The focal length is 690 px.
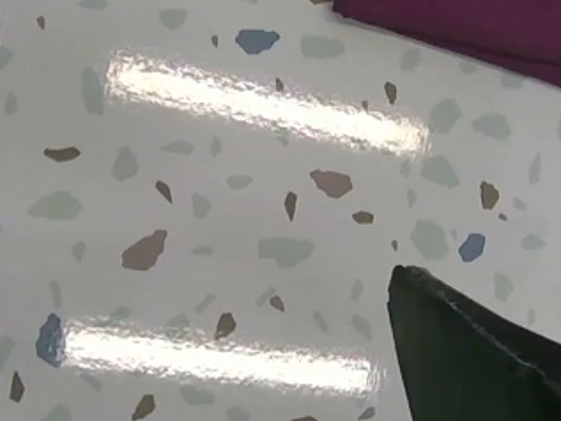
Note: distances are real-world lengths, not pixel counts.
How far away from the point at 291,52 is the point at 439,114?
0.259 feet

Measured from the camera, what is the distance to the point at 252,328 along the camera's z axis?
1.014ft

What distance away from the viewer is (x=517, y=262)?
1.153 ft

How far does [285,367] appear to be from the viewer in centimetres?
31.6

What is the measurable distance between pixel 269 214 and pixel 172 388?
0.281 feet

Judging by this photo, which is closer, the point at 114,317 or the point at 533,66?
the point at 114,317

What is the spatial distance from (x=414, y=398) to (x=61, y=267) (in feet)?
0.606

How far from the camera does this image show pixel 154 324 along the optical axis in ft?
0.966

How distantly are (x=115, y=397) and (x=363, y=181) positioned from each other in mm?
144

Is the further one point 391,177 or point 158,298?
point 391,177

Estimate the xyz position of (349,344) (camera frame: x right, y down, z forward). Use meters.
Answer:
(0.031, 0.061, 0.325)

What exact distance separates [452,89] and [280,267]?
0.118 m

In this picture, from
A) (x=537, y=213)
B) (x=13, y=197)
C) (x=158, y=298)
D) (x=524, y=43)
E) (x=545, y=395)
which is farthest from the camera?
(x=537, y=213)

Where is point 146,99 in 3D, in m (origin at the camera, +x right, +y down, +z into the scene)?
(-0.056, -0.046, 0.283)

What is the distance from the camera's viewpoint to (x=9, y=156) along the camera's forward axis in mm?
268

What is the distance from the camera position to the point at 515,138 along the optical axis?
344mm

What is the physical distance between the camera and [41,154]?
272 millimetres

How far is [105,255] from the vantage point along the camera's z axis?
28.4 centimetres

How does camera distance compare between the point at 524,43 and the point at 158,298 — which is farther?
the point at 524,43

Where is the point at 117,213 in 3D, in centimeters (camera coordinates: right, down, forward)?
(-6.8, 0.1, 28.4)

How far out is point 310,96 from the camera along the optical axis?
1.007 feet

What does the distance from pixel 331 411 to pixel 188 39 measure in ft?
0.590

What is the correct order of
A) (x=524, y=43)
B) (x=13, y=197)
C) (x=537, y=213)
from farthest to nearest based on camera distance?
1. (x=537, y=213)
2. (x=524, y=43)
3. (x=13, y=197)
